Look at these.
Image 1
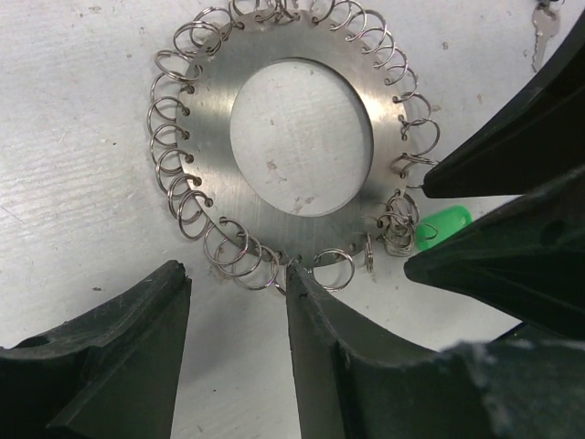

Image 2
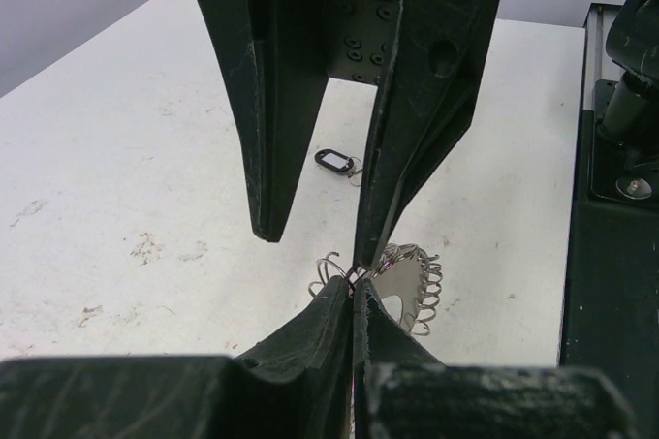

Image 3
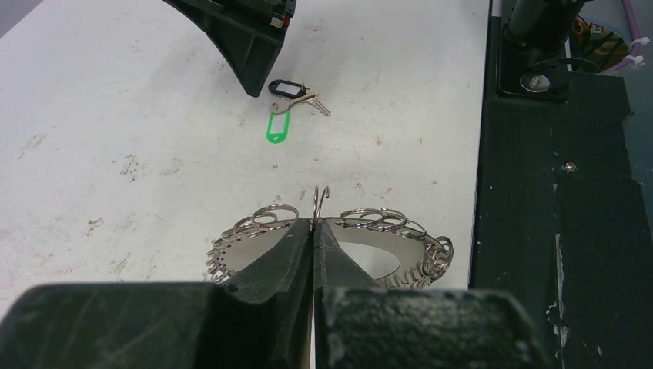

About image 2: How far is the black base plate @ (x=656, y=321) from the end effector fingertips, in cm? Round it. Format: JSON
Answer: {"answer_cm": 27}
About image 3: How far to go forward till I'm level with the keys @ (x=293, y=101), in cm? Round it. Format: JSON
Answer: {"answer_cm": 24}
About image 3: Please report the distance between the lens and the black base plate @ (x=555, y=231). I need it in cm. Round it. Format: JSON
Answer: {"answer_cm": 28}
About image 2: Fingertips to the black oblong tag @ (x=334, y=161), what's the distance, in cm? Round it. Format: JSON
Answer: {"answer_cm": 30}
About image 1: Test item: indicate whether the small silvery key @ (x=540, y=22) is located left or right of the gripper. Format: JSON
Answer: {"answer": "right"}
